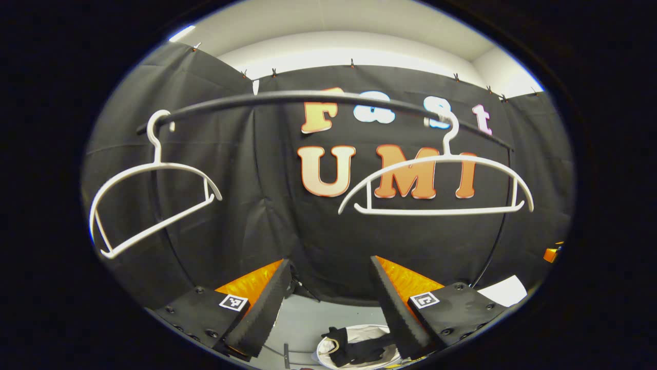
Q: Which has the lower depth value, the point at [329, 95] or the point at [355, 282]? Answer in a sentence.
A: I'd say the point at [329, 95].
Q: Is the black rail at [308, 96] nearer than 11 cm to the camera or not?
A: no
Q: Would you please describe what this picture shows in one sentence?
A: A wide-angle view shows two white clothes hangers on a dark rail in front of black fabric decorated with letters, with a gripper's black and orange fingers at the bottom.
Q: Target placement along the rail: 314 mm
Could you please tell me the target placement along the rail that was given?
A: The given target placement along the rail is 314 mm.
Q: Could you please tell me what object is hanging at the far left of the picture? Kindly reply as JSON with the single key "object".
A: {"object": "white clothes hanger"}
